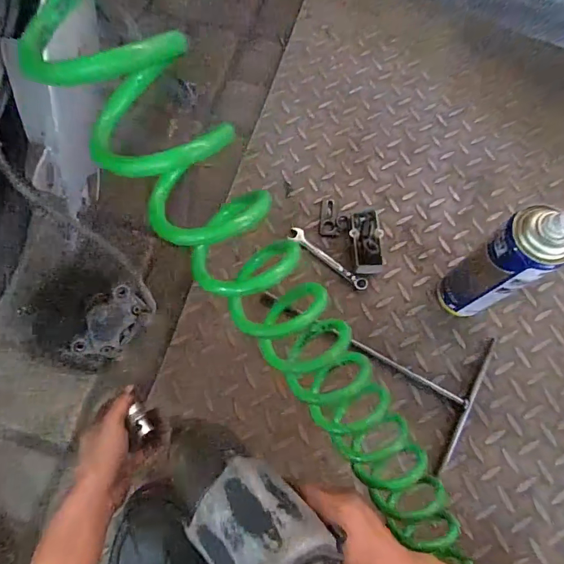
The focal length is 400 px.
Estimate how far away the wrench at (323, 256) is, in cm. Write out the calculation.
Edges: (290, 229), (366, 288)
Physical size across the view ≈ 14.0 cm
Apparent size = √((366 − 290)² + (288 − 229)²) = 96 px
Distance from the camera = focal length × physical size / apparent size = 400 × 14.0 / 96 = 58.3 cm
